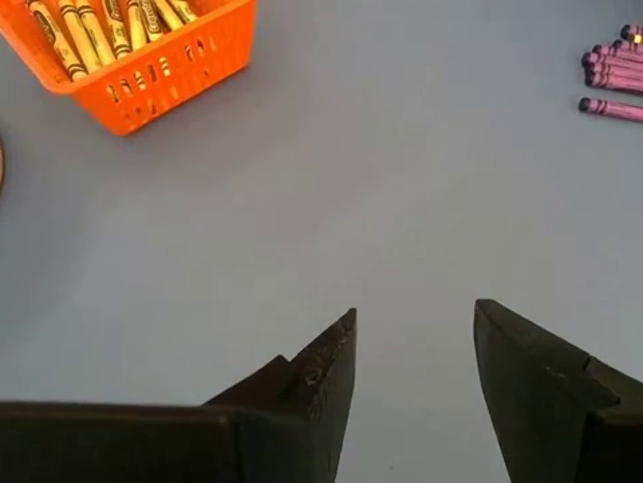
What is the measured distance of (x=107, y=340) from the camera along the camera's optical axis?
21.3 cm

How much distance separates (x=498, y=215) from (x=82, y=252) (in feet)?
0.729

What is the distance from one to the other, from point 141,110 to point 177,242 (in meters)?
0.075

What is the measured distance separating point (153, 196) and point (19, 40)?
0.086 meters

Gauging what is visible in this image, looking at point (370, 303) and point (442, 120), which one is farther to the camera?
point (442, 120)

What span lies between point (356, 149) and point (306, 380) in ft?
0.672

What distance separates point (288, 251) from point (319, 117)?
0.287 feet

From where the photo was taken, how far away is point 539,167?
0.253 metres

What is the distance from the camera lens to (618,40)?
288 millimetres

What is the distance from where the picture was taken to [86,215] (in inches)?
9.30

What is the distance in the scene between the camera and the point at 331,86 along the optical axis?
272 mm

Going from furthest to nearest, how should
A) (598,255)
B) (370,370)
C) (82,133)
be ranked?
(82,133), (598,255), (370,370)

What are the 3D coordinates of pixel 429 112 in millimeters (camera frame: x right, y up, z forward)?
(68, 81, 266)

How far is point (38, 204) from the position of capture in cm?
23.8

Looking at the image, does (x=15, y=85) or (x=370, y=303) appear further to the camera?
(x=15, y=85)

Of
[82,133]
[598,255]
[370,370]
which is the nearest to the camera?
[370,370]

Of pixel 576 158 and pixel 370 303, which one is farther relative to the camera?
pixel 576 158

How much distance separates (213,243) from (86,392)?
8.8 centimetres

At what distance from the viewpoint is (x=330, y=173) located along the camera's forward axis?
249mm

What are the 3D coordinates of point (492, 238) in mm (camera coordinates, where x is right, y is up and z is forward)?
(96, 2, 235)

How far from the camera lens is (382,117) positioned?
264 millimetres

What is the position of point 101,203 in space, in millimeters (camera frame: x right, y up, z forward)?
(-114, 20, 239)

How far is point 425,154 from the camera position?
255 millimetres
